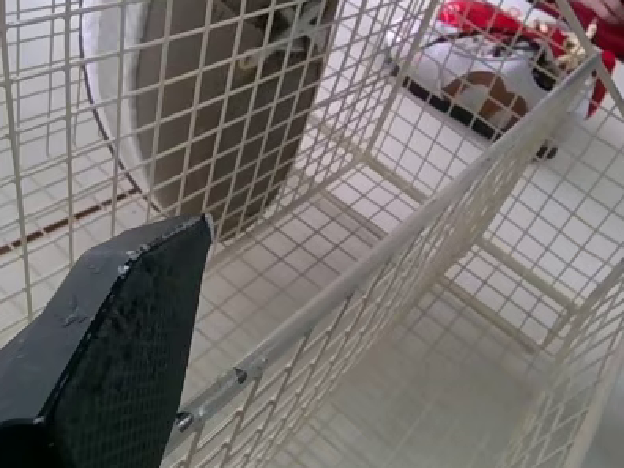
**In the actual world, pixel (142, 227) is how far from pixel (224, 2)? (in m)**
0.124

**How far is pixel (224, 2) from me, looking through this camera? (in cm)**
19.1

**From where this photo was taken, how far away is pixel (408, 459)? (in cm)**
25.7

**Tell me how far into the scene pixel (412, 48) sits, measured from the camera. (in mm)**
280

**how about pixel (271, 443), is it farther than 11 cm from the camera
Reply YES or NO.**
YES

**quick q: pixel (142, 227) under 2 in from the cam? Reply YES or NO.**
NO

